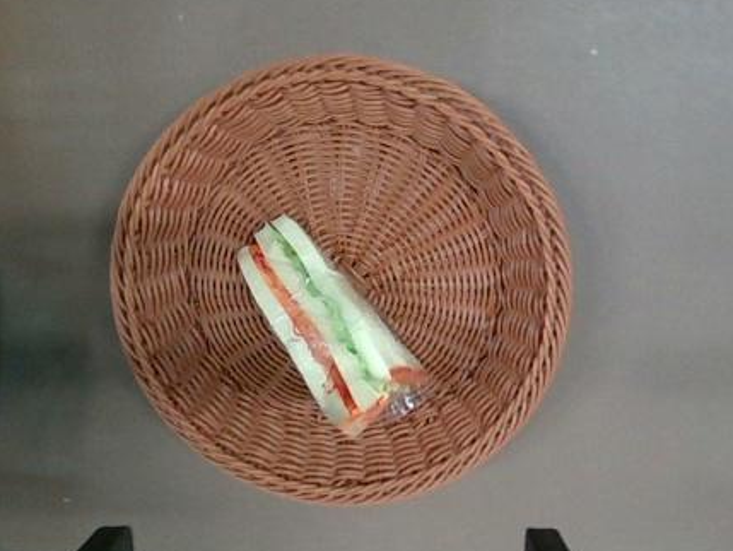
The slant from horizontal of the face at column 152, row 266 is 62 deg.
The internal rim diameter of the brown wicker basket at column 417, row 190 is 273 mm.
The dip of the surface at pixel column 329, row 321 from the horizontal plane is 45 deg.
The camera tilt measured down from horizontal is 77 deg.
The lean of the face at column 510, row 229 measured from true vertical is 28 deg.
